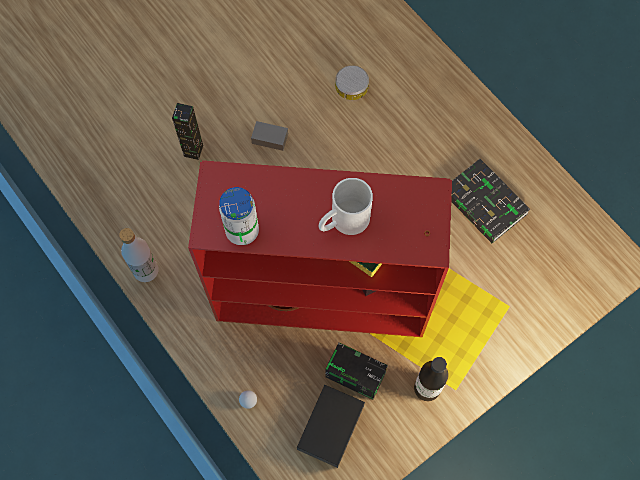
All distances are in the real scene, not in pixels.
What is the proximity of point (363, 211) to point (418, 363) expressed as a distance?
61.3 cm

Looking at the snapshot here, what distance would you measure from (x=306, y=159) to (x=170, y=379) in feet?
3.439

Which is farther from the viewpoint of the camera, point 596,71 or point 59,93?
point 596,71

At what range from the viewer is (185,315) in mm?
2161

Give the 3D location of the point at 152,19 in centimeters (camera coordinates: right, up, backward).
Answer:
(-43.9, 57.7, -245.0)

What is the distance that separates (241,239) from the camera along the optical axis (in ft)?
5.482

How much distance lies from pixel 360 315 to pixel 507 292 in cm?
34.8

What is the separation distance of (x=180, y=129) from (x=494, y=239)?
30.70 inches

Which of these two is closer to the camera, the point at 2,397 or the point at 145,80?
the point at 145,80

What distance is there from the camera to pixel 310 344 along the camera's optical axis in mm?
2136

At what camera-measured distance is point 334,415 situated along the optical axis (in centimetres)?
203.6

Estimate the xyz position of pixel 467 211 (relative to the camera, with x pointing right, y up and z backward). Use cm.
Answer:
(35.0, 6.8, -222.0)

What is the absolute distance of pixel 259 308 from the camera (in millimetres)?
2159

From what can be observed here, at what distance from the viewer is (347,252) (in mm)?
1699

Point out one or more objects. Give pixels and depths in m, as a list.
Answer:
- bottle (431, 379): 1.938 m
- mug (349, 201): 1.730 m

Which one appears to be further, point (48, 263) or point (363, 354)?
point (48, 263)

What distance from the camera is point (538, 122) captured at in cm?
332.5

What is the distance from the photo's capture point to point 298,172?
175.6cm
